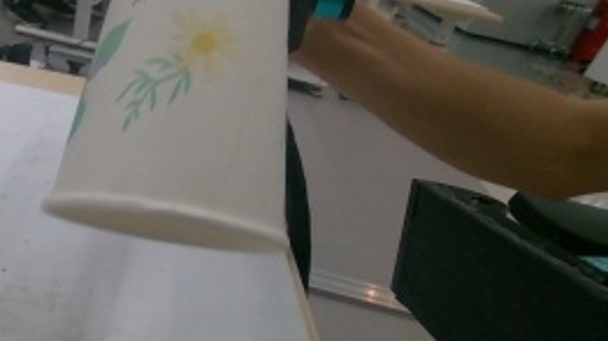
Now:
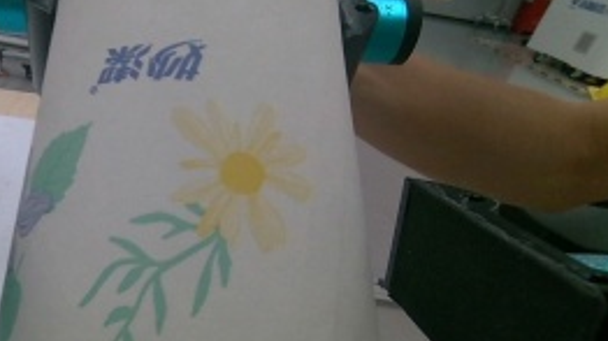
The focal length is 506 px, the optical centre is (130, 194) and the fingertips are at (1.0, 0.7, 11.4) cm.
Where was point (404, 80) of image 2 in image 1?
[412, 64]
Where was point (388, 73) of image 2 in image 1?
[393, 54]
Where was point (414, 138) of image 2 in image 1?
[421, 117]
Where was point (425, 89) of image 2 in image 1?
[433, 75]
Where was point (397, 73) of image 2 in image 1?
[403, 55]
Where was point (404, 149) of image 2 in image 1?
[412, 127]
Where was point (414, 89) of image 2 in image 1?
[421, 73]
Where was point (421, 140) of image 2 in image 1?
[428, 120]
